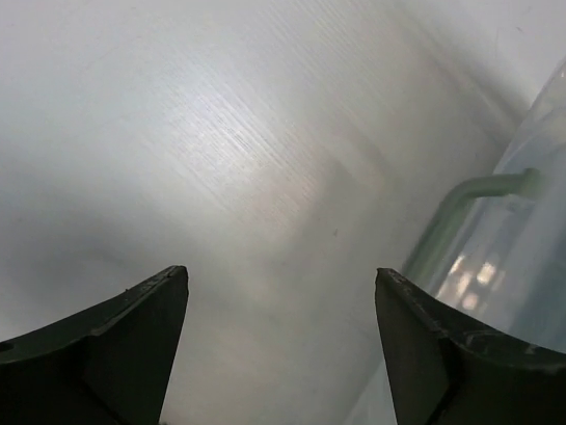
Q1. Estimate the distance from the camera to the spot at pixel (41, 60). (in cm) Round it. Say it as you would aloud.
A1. Twenty-eight centimetres

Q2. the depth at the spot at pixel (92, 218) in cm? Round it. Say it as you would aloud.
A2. Thirty centimetres

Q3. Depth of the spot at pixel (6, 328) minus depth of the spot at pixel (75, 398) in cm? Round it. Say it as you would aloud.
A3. Twenty-one centimetres

